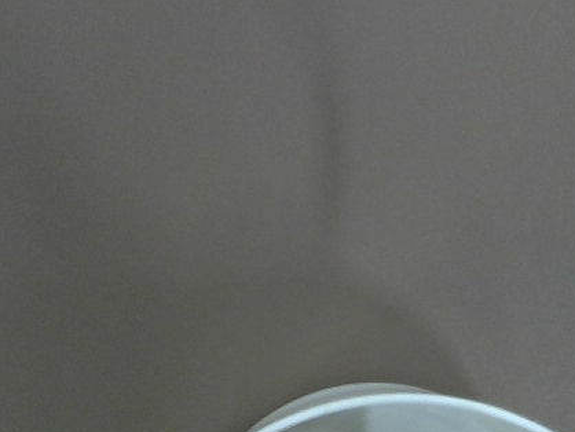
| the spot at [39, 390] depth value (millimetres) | 174 |
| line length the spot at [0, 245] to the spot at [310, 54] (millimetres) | 99 |
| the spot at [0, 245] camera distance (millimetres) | 173 |
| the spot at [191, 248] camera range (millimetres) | 174 |
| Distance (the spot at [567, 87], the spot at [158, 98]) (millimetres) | 108 |
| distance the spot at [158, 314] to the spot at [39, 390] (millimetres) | 40 |
